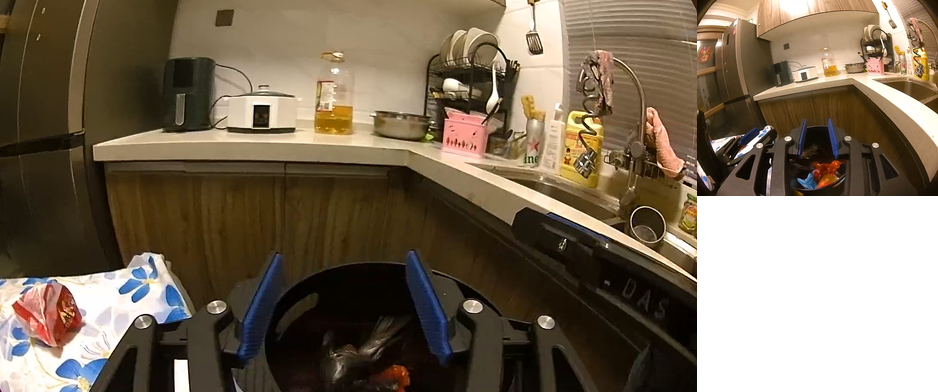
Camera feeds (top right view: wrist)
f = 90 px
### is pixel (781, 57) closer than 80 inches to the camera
Yes.

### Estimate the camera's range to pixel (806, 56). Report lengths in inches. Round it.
47

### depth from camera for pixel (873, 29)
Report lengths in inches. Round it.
24

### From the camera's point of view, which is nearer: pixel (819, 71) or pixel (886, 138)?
pixel (886, 138)

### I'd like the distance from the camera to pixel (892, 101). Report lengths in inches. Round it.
7

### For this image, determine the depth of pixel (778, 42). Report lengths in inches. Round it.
45

